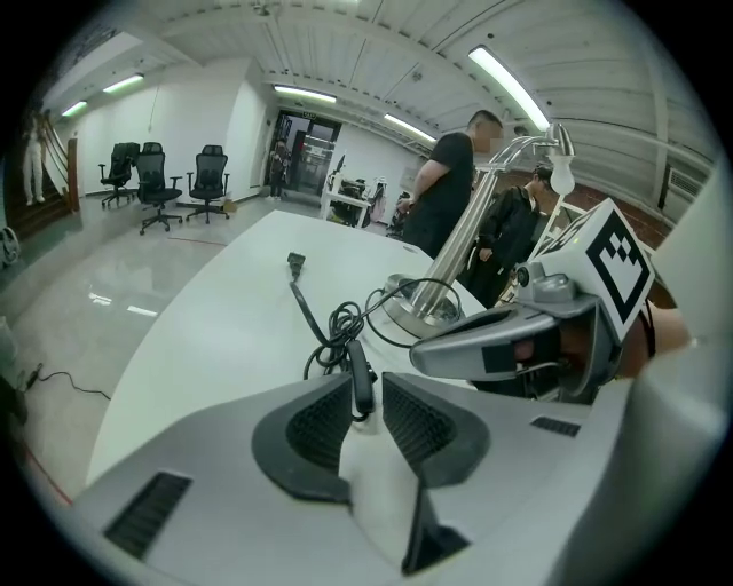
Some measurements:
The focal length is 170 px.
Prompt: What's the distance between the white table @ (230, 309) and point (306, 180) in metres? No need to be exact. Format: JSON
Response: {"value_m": 5.32}

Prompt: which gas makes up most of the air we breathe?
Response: nitrogen

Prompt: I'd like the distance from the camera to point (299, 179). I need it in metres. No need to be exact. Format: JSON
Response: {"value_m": 4.14}

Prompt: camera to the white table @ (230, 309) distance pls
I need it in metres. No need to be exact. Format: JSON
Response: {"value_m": 0.16}

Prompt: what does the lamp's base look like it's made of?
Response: it looks like shiny, silver-coloured metal.

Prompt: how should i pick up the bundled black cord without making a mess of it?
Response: grip it around the coiled bundle and lift slowly so the loose ends don't snag on anything.

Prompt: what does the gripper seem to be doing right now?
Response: it seems to be gripping or handling part of the black cable on the table.

